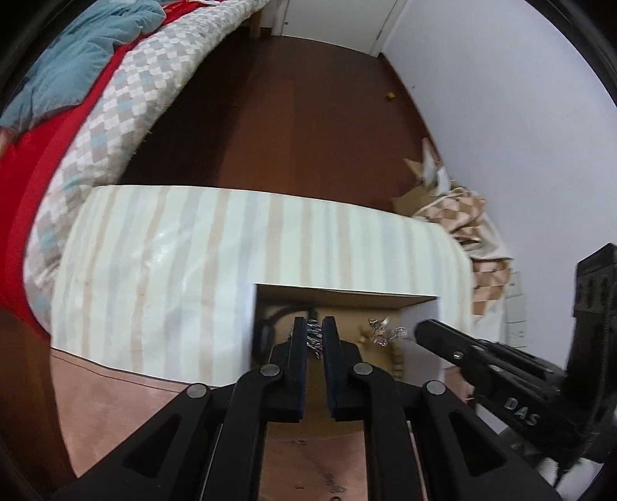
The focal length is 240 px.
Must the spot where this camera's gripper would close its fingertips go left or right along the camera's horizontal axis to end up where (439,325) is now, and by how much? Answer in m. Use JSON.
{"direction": "right", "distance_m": 0.087}

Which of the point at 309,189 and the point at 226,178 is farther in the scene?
the point at 309,189

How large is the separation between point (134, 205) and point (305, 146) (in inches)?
31.59

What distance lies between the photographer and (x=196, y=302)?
21.9 centimetres

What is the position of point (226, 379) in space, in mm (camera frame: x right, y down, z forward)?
(-84, 117, 204)

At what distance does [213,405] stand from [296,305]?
170mm

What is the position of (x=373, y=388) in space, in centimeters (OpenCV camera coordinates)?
(2.1, 4.2, 6.8)

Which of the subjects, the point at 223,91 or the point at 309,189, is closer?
the point at 309,189

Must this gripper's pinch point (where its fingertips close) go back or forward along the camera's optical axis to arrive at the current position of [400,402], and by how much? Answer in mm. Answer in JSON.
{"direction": "back", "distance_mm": 70}

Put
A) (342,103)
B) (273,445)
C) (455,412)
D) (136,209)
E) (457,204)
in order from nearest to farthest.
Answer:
(455,412) → (273,445) → (136,209) → (457,204) → (342,103)

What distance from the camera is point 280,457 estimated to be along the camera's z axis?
18.8 cm

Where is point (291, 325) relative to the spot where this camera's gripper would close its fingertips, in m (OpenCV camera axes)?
(-0.019, 0.031, 0.105)

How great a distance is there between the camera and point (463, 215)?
0.572m

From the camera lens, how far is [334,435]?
0.675 feet

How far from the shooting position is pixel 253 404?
0.202 ft

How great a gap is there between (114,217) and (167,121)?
2.908 feet

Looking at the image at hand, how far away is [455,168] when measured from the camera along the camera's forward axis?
903 millimetres

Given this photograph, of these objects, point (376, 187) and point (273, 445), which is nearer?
point (273, 445)

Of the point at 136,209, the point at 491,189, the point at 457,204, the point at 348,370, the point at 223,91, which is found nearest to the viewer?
the point at 348,370

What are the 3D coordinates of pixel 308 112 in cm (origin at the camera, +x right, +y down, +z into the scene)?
(-0.9, -71.5, 97.1)

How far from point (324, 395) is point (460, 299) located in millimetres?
236

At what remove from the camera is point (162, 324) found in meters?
0.203

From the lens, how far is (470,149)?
2.586ft

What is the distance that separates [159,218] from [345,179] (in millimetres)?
778

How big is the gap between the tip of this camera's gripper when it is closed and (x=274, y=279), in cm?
12.3

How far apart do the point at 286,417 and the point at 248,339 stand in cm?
9.8

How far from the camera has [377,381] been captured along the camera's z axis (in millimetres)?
72
